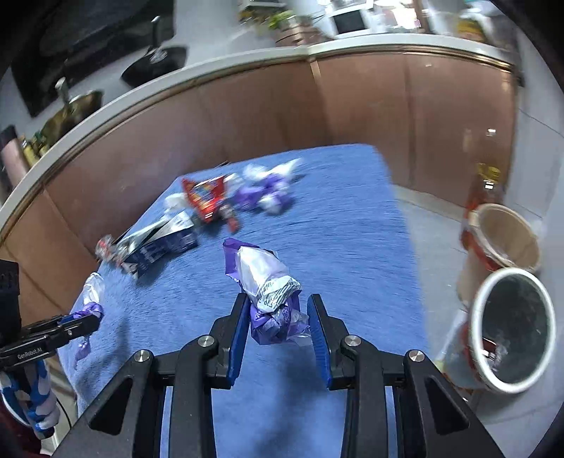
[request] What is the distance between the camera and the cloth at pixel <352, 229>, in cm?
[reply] Approximately 25.3 cm.
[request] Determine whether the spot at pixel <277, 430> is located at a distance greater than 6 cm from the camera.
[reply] yes
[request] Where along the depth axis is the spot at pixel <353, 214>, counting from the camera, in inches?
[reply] The camera is 10.8 in from the spot at pixel <353, 214>.
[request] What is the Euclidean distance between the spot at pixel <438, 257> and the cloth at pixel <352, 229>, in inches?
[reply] Roughly 26.4 in in a straight line.
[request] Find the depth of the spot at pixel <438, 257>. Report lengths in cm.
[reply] Its depth is about 66.9 cm.
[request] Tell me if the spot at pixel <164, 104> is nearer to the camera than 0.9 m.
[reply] yes
